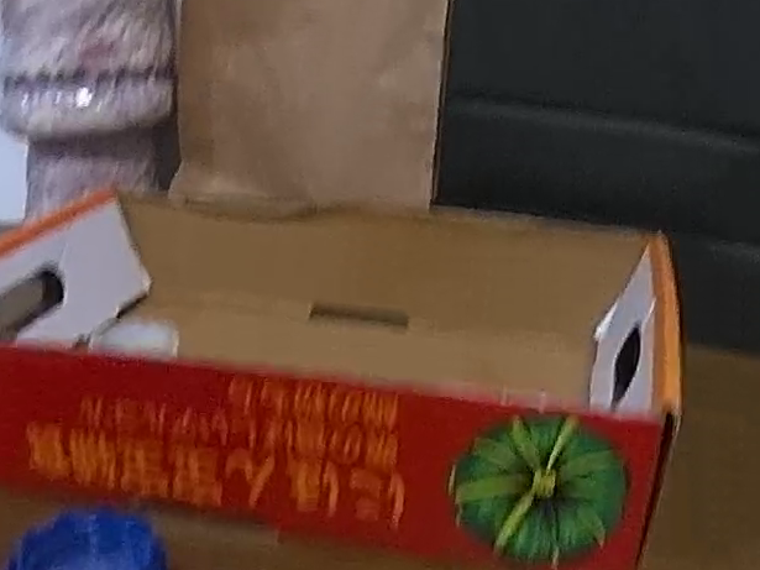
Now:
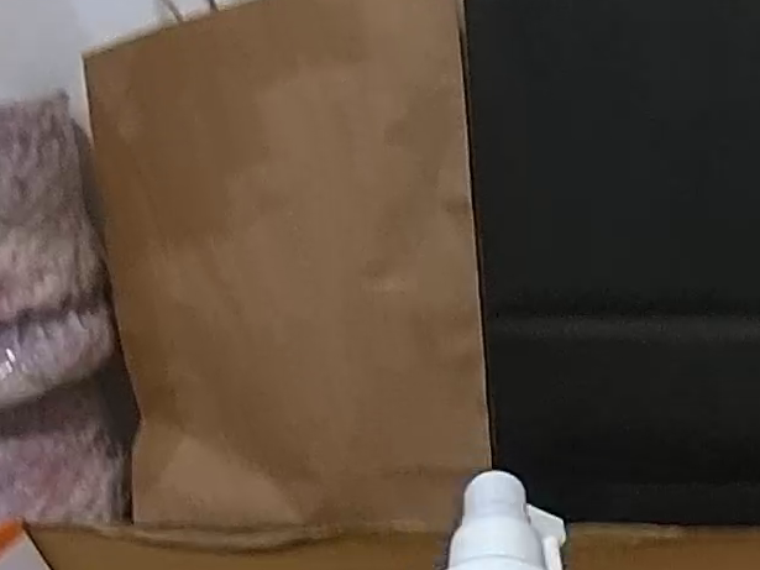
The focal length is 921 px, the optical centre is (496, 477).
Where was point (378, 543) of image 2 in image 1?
[360, 217]
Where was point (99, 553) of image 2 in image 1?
[163, 219]
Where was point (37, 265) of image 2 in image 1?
[137, 39]
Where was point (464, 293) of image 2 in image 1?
[429, 92]
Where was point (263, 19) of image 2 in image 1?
out of view
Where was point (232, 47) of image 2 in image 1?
out of view
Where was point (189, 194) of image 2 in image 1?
[253, 8]
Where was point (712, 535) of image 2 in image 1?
[562, 230]
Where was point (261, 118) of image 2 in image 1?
out of view
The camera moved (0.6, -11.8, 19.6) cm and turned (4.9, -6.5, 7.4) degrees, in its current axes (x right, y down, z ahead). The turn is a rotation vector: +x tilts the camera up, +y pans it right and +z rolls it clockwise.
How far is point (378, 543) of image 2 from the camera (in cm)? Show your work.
Same point in image 1: (360, 217)
Lens distortion: too large to triangulate
Depth: about 31.8 cm
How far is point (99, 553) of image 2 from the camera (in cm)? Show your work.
Same point in image 1: (163, 219)
Lens distortion: too large to triangulate
Depth: about 34.5 cm
